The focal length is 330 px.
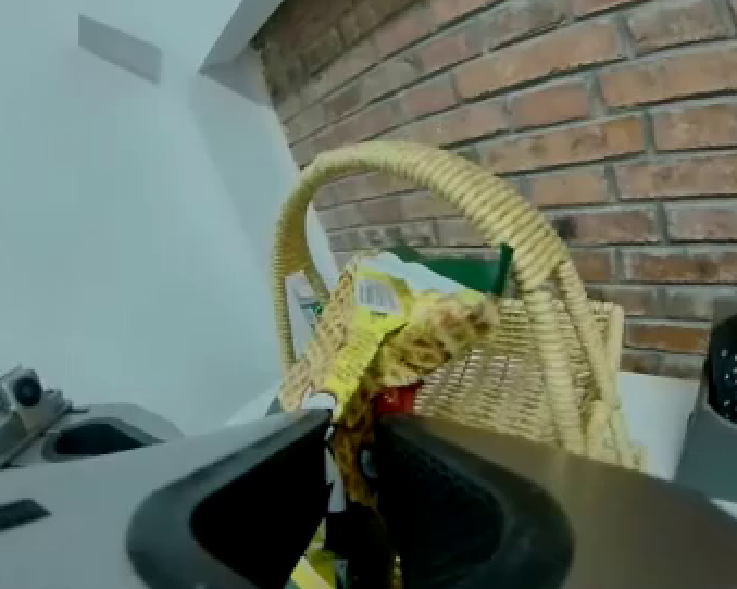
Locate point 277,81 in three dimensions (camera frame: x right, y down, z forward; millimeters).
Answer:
(-217, -498, 658)

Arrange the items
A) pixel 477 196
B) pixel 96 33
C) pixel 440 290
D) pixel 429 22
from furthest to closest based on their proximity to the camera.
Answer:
pixel 96 33 → pixel 429 22 → pixel 440 290 → pixel 477 196

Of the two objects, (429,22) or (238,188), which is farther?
(238,188)

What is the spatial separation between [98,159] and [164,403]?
58.6cm

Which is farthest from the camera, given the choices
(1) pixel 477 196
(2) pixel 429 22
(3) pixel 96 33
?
(3) pixel 96 33

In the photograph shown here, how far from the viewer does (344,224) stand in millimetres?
766

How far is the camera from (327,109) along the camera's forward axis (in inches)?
23.94

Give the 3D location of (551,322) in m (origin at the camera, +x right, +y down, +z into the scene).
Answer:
(0.055, 0.010, 0.094)

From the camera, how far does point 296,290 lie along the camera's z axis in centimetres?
60.9

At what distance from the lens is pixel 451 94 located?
0.43 metres

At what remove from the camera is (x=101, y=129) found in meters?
0.55

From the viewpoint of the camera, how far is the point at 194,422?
767mm

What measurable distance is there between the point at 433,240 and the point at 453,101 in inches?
10.05

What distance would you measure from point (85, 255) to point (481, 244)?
808 mm

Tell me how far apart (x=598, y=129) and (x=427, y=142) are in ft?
0.87

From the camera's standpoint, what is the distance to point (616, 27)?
9.68 inches

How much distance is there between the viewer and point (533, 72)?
33.9cm

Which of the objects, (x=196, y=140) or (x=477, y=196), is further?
(x=196, y=140)

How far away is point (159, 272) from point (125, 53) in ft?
1.74

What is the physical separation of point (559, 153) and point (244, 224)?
2.179 ft

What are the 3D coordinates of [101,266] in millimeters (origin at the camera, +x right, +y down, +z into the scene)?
(-584, -46, 598)

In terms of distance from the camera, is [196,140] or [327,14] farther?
[196,140]

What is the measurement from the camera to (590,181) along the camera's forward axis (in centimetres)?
37.0
